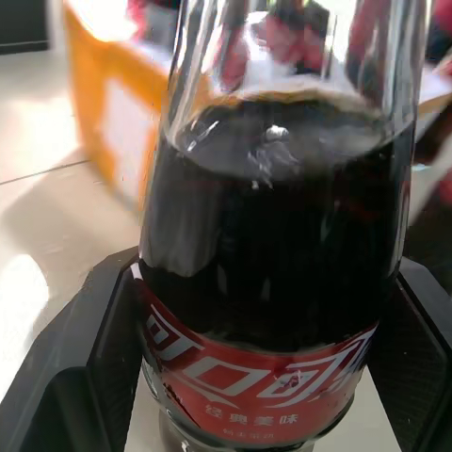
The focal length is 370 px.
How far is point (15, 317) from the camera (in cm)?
18.3
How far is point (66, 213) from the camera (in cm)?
24.1
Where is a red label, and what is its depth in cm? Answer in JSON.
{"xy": [248, 397], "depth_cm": 6.7}
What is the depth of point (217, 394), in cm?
6.8
